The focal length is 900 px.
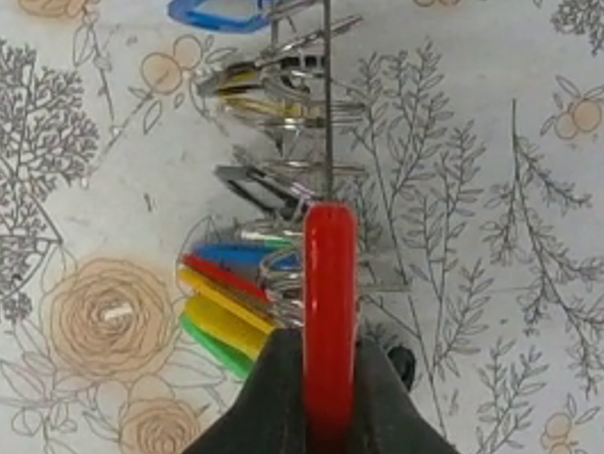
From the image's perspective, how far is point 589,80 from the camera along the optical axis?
0.930ft

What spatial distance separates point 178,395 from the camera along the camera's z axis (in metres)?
0.28

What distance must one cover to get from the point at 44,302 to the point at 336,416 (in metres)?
0.19

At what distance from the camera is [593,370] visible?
0.981 feet

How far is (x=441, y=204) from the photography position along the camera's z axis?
0.28m

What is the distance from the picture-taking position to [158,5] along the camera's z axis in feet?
0.87

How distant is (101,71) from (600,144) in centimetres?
15.9

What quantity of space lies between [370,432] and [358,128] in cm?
18.7

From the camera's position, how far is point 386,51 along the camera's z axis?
27.5 centimetres

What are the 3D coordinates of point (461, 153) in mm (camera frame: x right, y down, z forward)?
(51, -23, 282)

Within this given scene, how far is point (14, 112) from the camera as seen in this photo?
26.7 cm

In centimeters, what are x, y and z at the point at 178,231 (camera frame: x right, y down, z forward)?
(-3.8, 0.1, 27.7)

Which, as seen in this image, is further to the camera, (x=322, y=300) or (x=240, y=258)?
(x=240, y=258)

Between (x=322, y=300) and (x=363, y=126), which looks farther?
(x=363, y=126)

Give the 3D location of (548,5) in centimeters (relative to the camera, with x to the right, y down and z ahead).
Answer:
(7.7, -6.9, 27.8)

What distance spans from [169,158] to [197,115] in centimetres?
1.6

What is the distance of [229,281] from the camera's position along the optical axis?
0.26 metres

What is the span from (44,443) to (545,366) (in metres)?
0.17

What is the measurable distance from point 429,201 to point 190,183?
2.97 inches

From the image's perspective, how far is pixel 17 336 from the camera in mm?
277
